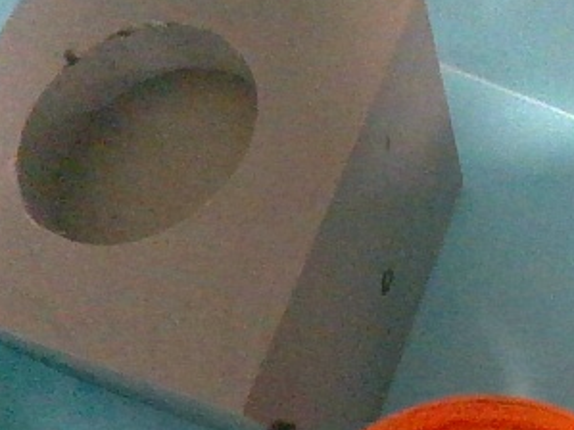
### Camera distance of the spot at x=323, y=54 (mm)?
160 millimeters

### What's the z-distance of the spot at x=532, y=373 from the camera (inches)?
7.8 inches

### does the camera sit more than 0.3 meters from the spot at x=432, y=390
No

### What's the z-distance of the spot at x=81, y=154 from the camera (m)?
0.173 meters

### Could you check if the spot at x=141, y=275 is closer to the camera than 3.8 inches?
No

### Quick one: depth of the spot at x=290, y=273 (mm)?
139 millimeters

